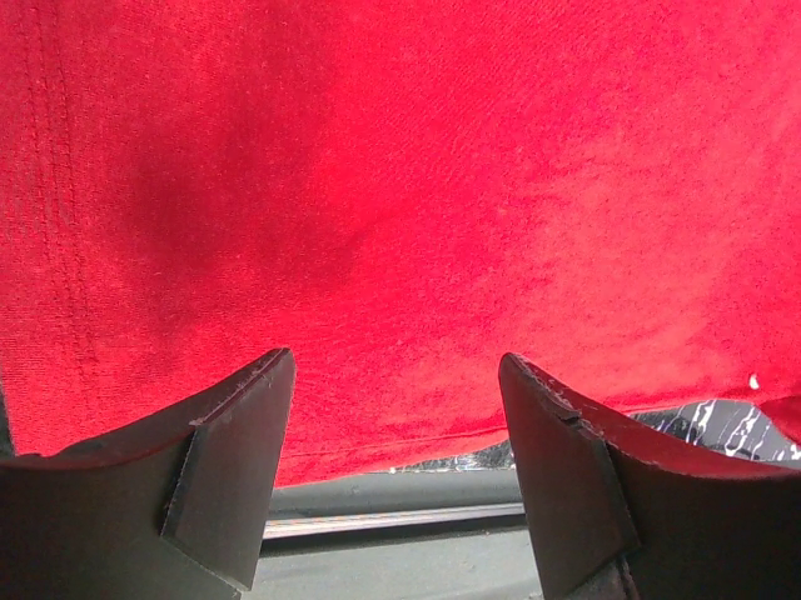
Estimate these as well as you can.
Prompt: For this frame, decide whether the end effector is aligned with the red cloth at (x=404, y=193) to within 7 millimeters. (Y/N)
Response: N.

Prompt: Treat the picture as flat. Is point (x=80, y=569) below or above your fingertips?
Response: Below.

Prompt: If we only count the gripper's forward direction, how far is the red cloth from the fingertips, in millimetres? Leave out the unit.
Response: 64

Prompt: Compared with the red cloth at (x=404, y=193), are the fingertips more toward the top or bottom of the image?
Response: Bottom.

